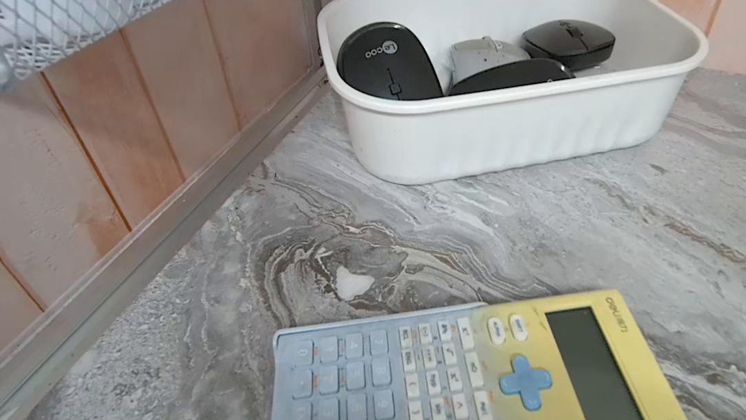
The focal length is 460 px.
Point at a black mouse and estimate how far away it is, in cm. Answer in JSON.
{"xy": [382, 64], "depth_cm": 28.7}
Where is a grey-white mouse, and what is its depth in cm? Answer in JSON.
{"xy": [473, 55], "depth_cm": 33.8}
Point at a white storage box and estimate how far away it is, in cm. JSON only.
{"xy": [419, 141], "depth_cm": 26.7}
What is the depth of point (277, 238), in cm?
26.5
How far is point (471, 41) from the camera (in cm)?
35.8
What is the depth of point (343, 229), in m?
0.271
